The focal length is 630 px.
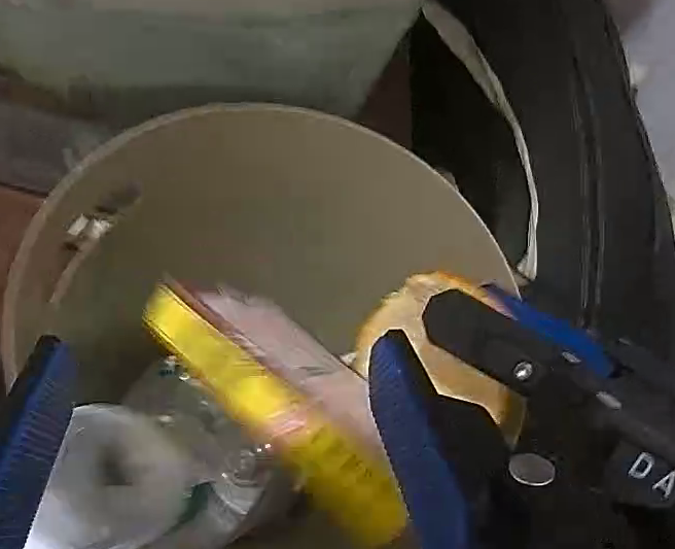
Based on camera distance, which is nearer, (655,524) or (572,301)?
(655,524)

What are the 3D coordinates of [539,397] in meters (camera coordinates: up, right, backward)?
(-0.036, 0.060, -0.176)

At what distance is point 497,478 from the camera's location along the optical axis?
0.081 metres

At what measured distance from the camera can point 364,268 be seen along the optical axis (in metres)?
0.338

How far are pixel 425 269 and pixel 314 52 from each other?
0.409 feet

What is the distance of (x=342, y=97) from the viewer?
0.359m

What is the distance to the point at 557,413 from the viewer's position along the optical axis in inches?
6.60

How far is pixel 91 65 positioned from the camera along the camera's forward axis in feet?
1.021

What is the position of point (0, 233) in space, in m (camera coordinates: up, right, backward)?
(0.027, -0.256, -0.433)

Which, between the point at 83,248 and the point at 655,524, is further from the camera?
the point at 83,248

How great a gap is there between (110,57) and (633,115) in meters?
0.659

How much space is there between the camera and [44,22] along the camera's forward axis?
283 mm

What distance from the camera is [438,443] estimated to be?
0.089 metres

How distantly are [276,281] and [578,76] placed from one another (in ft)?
1.696

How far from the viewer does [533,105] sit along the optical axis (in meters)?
0.637

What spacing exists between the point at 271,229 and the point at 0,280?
23.2 centimetres

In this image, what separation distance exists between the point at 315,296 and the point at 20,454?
0.280m

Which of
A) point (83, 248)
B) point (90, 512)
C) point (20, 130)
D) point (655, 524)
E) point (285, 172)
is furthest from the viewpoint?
point (20, 130)

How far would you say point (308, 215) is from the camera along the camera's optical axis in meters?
0.328

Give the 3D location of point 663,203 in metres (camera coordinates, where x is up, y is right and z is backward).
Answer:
(0.072, 0.396, -0.686)

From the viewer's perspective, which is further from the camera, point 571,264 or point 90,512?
point 571,264

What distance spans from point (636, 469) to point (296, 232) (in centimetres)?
23.0

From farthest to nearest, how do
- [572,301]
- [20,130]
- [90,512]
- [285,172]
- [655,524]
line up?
[572,301] > [20,130] > [285,172] > [90,512] > [655,524]
